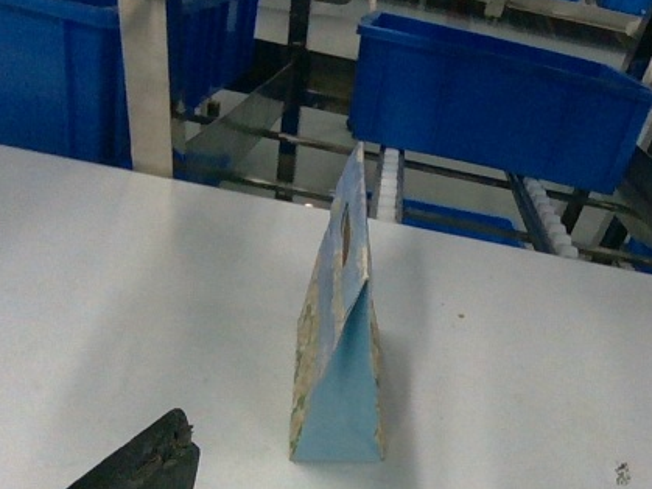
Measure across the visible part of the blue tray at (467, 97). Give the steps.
True size ≈ 43.4 cm
Edge pixels: (357, 72), (637, 136)
Apparent size = √((637 − 357)² + (136 − 72)²) = 287 px
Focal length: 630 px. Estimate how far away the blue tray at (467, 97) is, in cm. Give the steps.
Depth = focal length × true size ÷ apparent size = 630 × 43.4 ÷ 287 = 95.3 cm
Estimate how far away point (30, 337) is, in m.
0.414
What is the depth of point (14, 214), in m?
0.503
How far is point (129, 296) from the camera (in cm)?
46.0
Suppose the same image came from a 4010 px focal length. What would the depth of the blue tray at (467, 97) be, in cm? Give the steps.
Depth = focal length × true size ÷ apparent size = 4010 × 43.4 ÷ 287 = 606.4 cm
